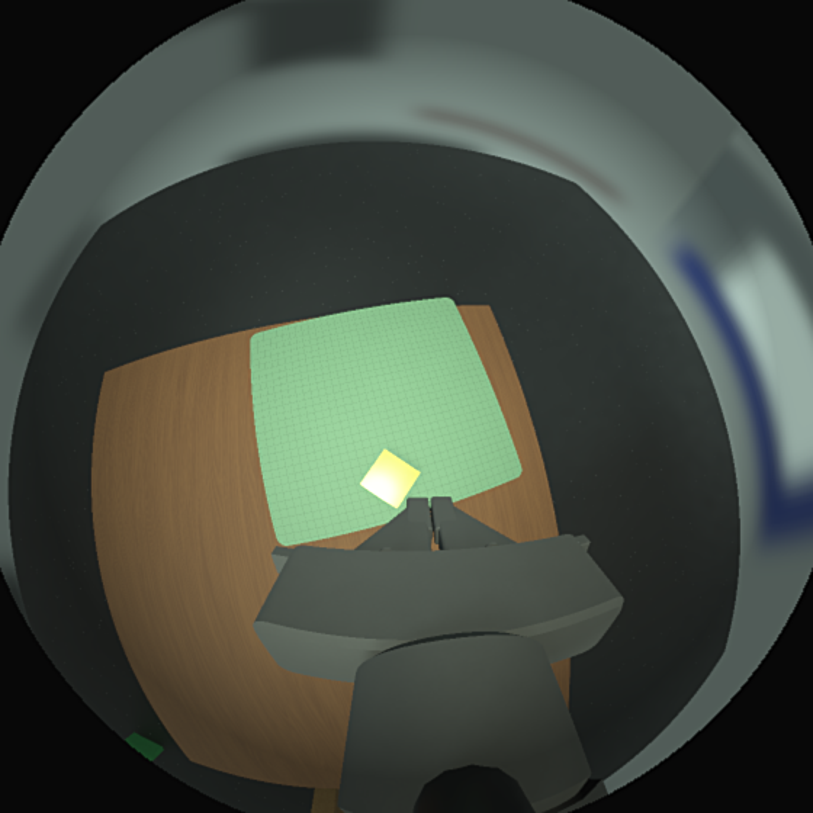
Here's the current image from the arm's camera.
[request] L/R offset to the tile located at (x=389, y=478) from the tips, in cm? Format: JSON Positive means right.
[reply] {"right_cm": -3.5}
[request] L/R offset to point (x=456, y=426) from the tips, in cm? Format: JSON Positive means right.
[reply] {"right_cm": 6.5}
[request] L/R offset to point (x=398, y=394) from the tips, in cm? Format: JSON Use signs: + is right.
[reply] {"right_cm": -2.4}
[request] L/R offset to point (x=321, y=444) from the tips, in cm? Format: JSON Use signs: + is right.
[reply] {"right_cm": -13.4}
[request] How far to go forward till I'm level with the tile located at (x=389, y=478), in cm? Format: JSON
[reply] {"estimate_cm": 22.7}
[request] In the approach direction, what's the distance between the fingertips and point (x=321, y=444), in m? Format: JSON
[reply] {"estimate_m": 0.242}
